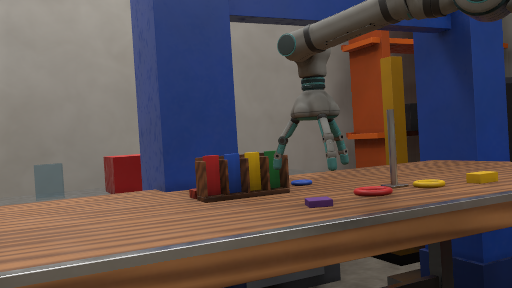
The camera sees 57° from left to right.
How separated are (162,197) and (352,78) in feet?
11.892

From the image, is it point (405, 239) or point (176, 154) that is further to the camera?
point (176, 154)

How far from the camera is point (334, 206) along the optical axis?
3.736 feet

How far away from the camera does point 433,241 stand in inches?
39.25

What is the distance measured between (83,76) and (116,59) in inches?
12.67

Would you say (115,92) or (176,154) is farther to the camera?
(115,92)

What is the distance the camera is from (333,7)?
7.190 ft

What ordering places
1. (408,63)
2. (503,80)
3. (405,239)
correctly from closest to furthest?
(405,239), (503,80), (408,63)

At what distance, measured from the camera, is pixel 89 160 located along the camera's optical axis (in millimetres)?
4012

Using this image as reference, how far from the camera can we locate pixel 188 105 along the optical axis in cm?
175.3

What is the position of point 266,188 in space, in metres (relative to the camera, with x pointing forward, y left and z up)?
(1.444, -0.032, -0.138)

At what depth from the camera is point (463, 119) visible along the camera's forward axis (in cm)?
249.0

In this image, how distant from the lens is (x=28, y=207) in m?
1.514

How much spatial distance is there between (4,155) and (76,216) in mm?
2924

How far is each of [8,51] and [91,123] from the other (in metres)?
0.850

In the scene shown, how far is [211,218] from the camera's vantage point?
1.077m

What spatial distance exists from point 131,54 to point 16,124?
3.672 ft

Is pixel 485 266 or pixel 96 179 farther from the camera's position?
pixel 96 179

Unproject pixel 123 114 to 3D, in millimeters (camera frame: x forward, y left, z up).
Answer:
(4142, 1175, 262)

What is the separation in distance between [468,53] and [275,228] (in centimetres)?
200.6

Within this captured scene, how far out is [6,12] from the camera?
3.755 metres

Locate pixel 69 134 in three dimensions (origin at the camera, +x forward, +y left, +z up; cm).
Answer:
(394.6, 157.6, 8.0)

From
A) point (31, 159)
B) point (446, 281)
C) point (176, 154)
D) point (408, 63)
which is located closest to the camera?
point (176, 154)
